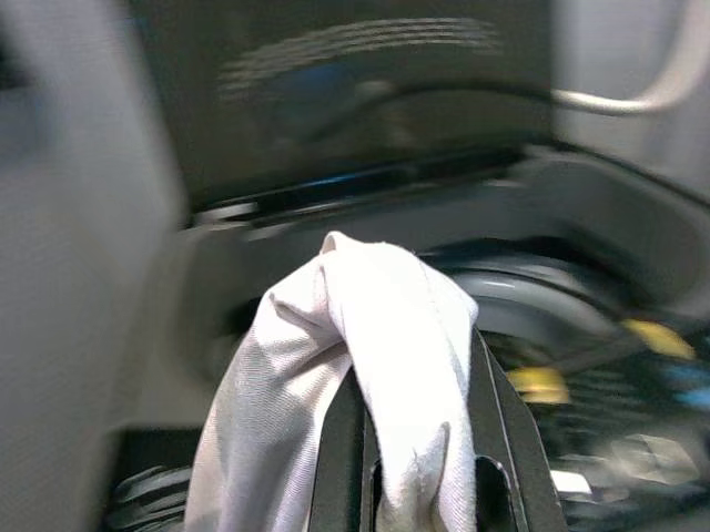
Tell me if the white cloth @ 366,367 is nearer to the camera than 14cm.
Yes.
Can you measure the white cloth @ 366,367 to pixel 384,438 in cm?
~1.1cm.
How far away does pixel 217,140 sit from the point where this was shot in cm?
~45.9cm.
i need the depth for pixel 384,438
In cm, please.
~6.5cm.
distance camera pixel 189,354
In cm, please.
~34.6cm.
what is distance of pixel 528,448 to the camera
In cm, please.
~6.7cm.
At what distance from the camera does pixel 243,279 appear in cm?
~46.8cm.
